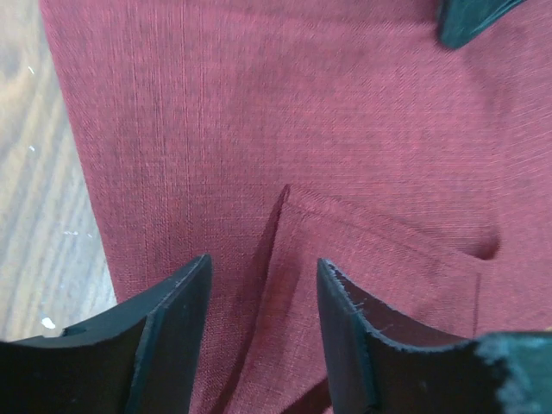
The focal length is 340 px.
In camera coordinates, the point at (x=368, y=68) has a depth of 7 inches.
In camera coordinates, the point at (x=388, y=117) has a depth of 7 inches.
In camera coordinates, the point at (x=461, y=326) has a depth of 8 inches.
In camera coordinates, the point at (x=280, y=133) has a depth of 7 inches.
